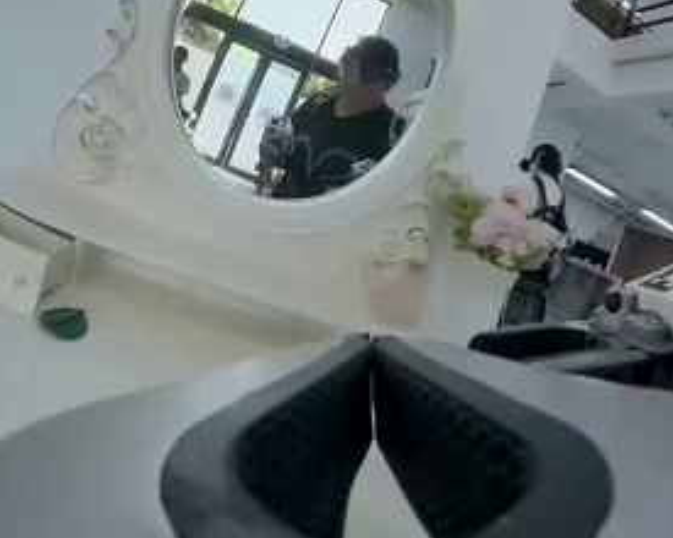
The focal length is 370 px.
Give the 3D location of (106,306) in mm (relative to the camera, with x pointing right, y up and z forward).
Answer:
(-308, -65, 481)

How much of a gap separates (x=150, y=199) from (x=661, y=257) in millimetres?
6436

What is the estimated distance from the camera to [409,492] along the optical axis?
0.356 feet

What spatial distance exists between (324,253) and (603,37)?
125.35 inches

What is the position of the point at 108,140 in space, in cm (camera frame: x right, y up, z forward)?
(-35.0, 17.3, 49.5)

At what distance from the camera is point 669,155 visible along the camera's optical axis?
9.256 feet

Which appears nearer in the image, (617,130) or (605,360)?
(605,360)

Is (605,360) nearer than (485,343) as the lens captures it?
Yes

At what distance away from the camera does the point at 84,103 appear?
47.9 centimetres

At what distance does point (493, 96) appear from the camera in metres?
0.593

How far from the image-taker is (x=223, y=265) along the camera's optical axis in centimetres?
59.8

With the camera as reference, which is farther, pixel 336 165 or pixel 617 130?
pixel 617 130

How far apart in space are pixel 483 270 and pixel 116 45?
0.706 metres

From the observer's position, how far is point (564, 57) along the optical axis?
6.980ft

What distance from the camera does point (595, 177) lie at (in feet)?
13.201

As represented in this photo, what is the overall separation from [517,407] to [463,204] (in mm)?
564

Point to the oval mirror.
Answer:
(316, 37)

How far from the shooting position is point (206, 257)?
589 millimetres
